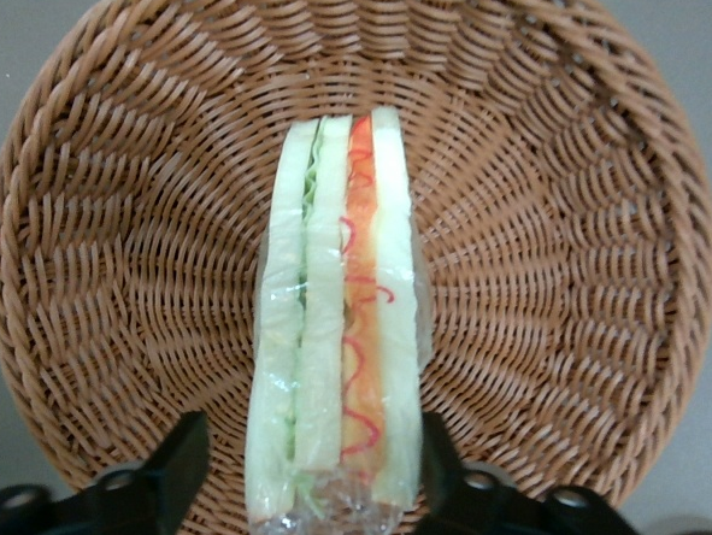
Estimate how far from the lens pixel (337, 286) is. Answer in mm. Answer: Approx. 148 mm.
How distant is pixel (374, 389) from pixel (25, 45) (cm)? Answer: Approx. 23.0 cm.
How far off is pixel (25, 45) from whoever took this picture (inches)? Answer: Approx. 8.7 in.
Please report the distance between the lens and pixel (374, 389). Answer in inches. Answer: Approx. 5.2 in.
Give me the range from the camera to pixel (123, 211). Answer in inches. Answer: Approx. 8.7 in.
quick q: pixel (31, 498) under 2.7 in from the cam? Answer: No.
